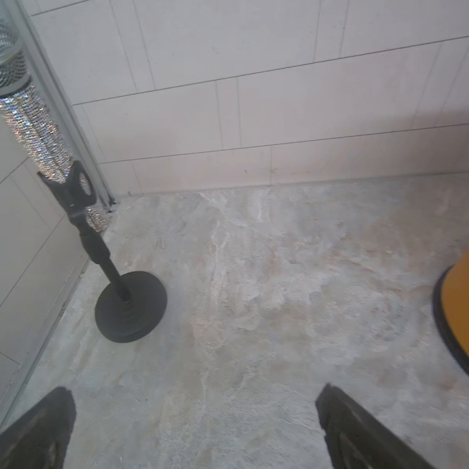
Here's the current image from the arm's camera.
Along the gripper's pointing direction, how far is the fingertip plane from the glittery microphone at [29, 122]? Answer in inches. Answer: 7.0 inches or so.
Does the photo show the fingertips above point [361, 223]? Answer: No.
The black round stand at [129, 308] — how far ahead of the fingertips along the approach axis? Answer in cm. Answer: About 24.2 centimeters along the axis.
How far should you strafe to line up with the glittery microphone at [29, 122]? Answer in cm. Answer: My estimate is 14.2 centimeters to the left.
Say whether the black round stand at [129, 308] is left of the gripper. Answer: Yes
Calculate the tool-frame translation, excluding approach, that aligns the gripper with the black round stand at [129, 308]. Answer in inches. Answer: Shift 4.0 inches to the left and 6.4 inches down.
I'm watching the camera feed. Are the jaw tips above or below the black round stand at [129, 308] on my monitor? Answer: The jaw tips appear below the black round stand at [129, 308] in the image.
